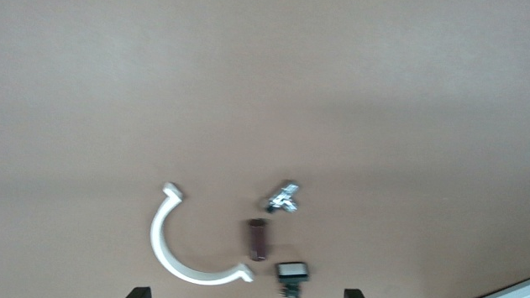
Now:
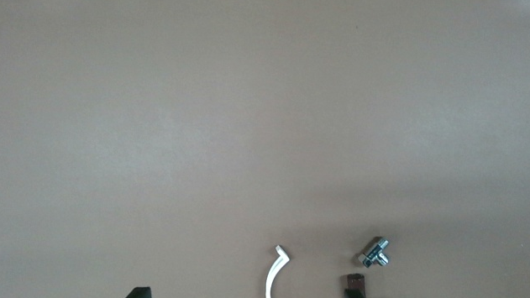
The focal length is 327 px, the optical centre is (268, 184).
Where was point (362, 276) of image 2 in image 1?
[266, 222]
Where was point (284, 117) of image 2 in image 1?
[177, 19]
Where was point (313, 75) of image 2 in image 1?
out of view
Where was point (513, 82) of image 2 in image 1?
[476, 0]
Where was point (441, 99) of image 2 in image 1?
[383, 14]
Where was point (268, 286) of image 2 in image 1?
[156, 227]
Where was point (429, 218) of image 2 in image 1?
[349, 163]
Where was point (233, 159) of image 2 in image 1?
[111, 71]
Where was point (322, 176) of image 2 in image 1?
[224, 103]
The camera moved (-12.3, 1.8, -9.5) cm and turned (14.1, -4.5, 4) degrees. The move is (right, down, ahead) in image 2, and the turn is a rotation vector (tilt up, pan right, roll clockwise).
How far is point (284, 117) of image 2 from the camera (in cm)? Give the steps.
In image 1: (177, 19)
Lens distortion: small
Corrected for the turn = (177, 19) rotated by (-14.1, 4.5, -4) degrees = (203, 117)
Parallax in x = 203 − 284 = -81 px
Pixels from centre = 203 − 268 = -65 px
Depth = (focal length × move right − pixels from centre × move ahead) ÷ parallax = (327 × (-12.3) − (-65) × (-9.5)) ÷ (-81) = (-4022.1 − 617.5) ÷ (-81) = -4639.6 ÷ (-81) = 57.3 cm
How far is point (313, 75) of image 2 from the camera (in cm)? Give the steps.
In image 1: out of view, so can't triangulate
Depth by eye ≈ 56.3 cm
